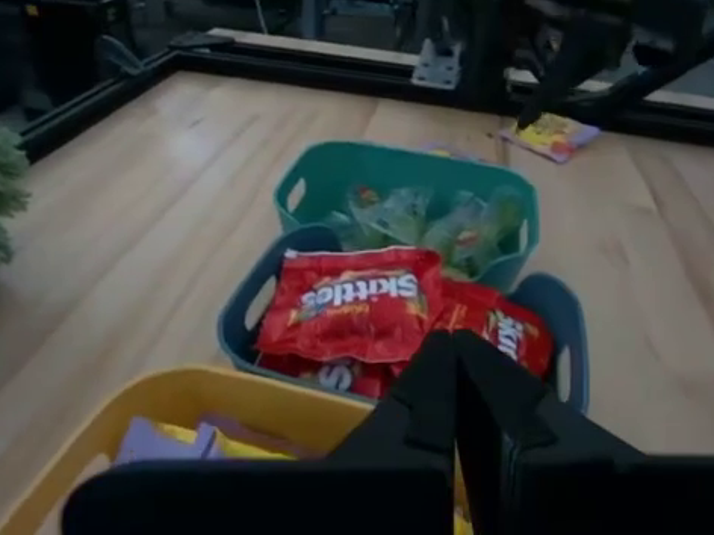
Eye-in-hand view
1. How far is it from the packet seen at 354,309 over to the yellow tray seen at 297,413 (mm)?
53 mm.
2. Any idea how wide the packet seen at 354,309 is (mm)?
79 mm.
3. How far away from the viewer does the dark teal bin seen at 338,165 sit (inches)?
13.5 in.
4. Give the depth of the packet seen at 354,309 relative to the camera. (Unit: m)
0.217 m.
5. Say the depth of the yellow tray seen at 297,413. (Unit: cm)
18.3 cm.
